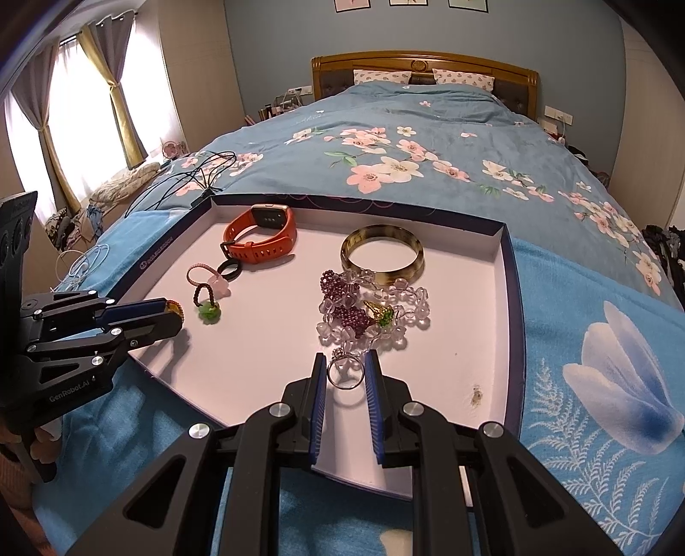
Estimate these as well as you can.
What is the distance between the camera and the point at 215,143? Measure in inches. 38.1 inches.
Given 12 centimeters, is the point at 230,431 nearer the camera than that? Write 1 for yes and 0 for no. 1
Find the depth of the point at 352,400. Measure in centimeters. 12.8 centimeters.
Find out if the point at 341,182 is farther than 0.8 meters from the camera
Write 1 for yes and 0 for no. 0
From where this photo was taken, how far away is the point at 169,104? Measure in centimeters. 143.6 centimeters.
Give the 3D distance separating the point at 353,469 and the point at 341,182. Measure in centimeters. 41.2 centimeters.
